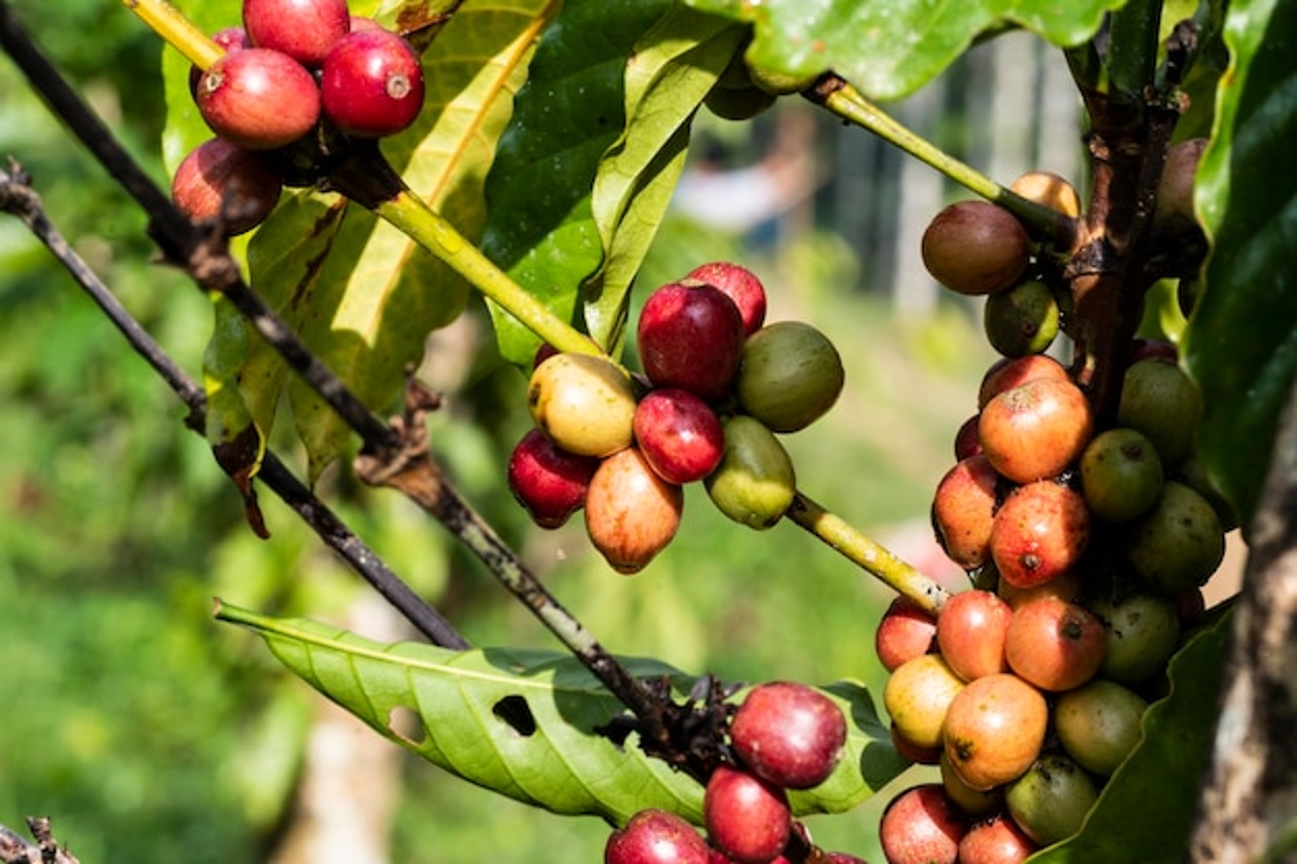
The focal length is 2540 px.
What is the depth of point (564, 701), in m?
0.35
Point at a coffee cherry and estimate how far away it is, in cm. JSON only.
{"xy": [630, 510], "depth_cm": 32.1}
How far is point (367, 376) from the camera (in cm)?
39.4
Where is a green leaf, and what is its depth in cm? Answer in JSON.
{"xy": [535, 724], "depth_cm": 35.6}
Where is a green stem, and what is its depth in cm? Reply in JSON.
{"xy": [939, 158], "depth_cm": 33.0}
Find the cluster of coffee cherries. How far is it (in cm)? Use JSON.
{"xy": [674, 419], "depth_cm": 31.7}
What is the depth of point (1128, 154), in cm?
31.8
